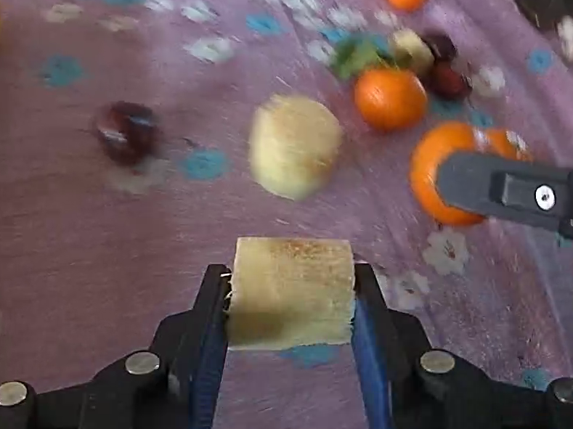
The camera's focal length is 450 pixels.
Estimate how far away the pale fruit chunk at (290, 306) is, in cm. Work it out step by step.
Physical span ≈ 2.9 cm
Endpoints: (289, 347), (293, 238)
Span in the image = √((293 - 289)² + (347 - 238)²) = 109 px
Depth = focal length × physical span / span in the image = 450 × 2.9 / 109 = 12.0 cm
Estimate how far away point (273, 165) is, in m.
0.180
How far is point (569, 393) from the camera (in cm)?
6.2
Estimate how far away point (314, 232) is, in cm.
18.4
